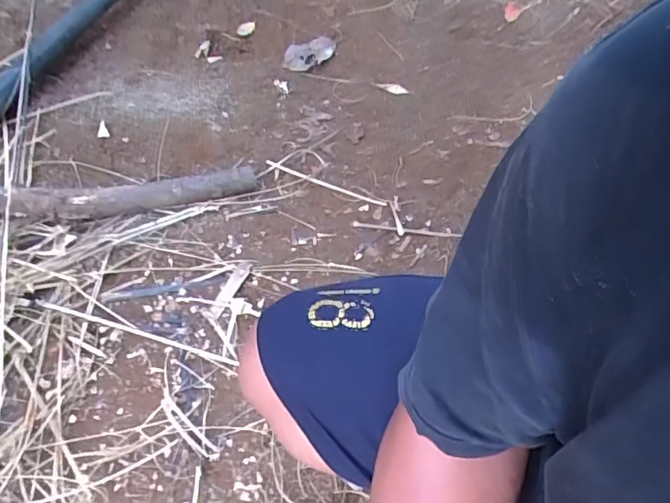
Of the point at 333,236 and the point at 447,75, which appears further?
the point at 447,75

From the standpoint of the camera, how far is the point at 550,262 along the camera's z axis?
0.200m

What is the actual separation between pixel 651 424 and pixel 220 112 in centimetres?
107.2

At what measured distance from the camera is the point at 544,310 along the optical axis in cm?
21.7

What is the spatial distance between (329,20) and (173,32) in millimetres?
386

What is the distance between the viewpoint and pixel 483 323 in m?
0.270

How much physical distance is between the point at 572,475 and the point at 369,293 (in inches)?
10.21

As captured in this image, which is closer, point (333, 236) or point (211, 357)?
point (211, 357)

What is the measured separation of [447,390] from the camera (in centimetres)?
31.1

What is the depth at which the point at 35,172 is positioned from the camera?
1033 mm

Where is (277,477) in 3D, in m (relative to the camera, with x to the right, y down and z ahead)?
(-0.080, 0.317, 0.747)

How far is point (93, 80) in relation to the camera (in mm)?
1159

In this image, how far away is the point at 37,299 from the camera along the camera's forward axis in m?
0.849

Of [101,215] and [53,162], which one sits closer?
[101,215]

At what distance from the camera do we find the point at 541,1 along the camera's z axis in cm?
124.8

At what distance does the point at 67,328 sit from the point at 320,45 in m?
0.795

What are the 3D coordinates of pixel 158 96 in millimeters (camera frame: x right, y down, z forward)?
(-383, -335, 1154)

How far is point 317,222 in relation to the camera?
97.7 centimetres

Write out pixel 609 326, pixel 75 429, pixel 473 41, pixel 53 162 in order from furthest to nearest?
pixel 473 41, pixel 53 162, pixel 75 429, pixel 609 326

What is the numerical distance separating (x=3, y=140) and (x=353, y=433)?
3.115 feet

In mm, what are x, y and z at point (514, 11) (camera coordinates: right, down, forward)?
(413, -553, 1226)

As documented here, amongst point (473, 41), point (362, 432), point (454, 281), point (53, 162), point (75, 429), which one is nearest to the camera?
point (454, 281)
